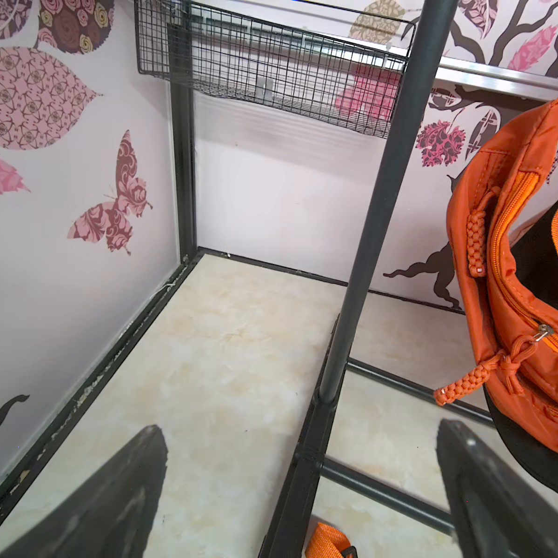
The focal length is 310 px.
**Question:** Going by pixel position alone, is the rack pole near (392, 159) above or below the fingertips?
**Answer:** Above.

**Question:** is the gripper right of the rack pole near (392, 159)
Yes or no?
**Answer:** No.

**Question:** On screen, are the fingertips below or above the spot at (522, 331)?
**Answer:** Below.

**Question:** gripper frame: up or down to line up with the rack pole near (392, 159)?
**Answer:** Up.

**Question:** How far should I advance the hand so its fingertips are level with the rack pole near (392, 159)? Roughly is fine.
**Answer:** ~17 cm.

